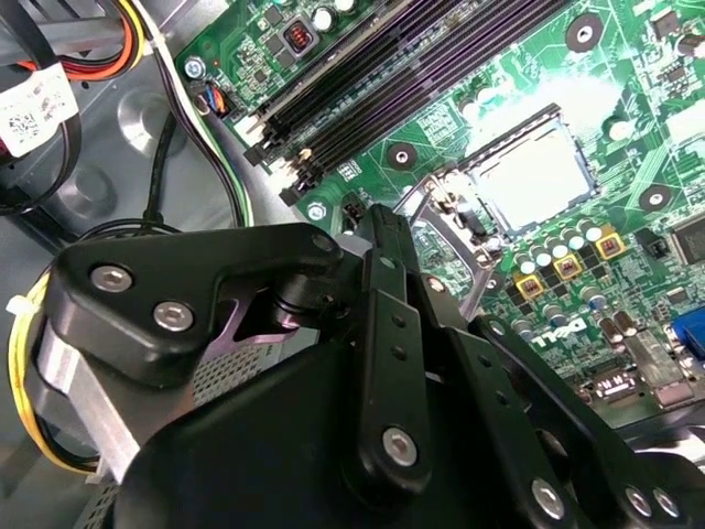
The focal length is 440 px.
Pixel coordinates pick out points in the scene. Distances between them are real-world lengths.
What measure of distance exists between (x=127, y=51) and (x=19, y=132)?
2.24 inches

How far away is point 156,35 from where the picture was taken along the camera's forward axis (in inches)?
5.75

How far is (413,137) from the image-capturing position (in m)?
0.171

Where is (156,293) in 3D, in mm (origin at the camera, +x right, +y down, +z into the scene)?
(-34, 6, 76)

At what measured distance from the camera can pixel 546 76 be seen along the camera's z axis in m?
0.156

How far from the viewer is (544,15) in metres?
0.144

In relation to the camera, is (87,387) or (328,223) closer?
(87,387)

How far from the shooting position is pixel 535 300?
20.7 centimetres

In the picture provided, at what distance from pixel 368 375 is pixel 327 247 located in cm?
4.5

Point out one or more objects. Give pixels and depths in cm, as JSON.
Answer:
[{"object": "board", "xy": [627, 120], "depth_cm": 16.2}, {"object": "cpu", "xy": [539, 177], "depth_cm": 17.0}]

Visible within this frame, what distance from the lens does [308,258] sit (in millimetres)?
106

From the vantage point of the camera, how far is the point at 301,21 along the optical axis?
145 millimetres

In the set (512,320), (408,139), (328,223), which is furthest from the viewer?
(512,320)

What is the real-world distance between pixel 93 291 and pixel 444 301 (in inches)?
3.31

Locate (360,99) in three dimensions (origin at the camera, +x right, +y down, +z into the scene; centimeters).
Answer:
(0.3, -6.0, 16.1)

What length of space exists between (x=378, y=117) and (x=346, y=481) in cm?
13.2

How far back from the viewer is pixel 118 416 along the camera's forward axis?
66mm

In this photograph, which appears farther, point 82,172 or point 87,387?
point 82,172
